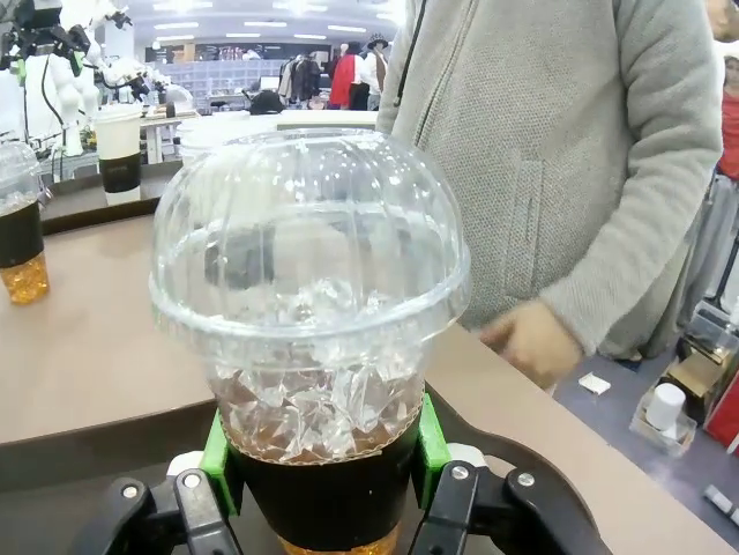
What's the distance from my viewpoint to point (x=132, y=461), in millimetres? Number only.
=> 211
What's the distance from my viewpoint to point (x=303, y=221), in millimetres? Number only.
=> 82
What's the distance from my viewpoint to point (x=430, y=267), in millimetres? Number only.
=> 89
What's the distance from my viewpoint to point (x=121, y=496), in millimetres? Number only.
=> 78
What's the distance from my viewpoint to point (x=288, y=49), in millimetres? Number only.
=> 5263
